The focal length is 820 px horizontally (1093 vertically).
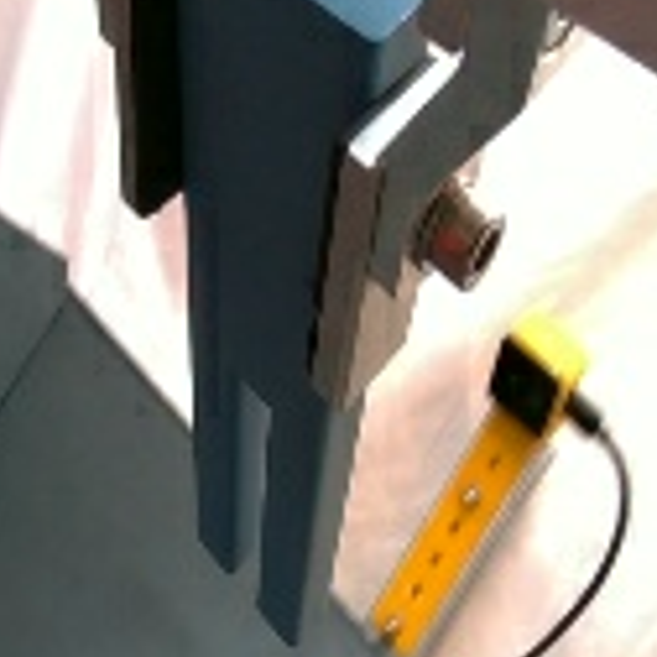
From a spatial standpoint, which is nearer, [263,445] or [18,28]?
[263,445]

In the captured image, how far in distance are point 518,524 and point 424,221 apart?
469 millimetres

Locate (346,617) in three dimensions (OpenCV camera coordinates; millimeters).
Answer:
(11, 130, 486)

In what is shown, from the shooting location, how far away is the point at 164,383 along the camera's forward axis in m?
0.669

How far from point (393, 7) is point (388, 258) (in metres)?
0.026

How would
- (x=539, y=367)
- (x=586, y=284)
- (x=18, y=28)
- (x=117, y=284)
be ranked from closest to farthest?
(x=539, y=367)
(x=586, y=284)
(x=117, y=284)
(x=18, y=28)

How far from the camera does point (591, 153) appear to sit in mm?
599

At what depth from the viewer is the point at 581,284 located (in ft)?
1.902

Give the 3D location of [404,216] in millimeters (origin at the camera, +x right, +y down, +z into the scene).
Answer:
(10, -12, 121)

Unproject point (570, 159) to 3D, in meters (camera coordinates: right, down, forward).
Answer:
(0.165, -0.086, 0.604)

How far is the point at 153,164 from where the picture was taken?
0.488 feet

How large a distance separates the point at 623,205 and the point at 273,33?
0.498 meters

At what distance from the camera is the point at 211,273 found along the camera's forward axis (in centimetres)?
17.2

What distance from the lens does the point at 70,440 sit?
52.6 cm

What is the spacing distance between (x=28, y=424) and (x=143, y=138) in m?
0.426

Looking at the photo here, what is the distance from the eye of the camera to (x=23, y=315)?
566 mm

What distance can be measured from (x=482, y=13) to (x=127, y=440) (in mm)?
466

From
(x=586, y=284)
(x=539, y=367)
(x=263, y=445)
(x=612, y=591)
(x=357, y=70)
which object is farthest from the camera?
(x=586, y=284)

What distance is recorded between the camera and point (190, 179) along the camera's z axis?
156 millimetres

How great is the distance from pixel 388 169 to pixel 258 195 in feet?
0.135

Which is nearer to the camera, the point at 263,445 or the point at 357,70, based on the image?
the point at 357,70

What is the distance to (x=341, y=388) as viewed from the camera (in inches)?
5.63

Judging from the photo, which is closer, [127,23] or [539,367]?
[127,23]
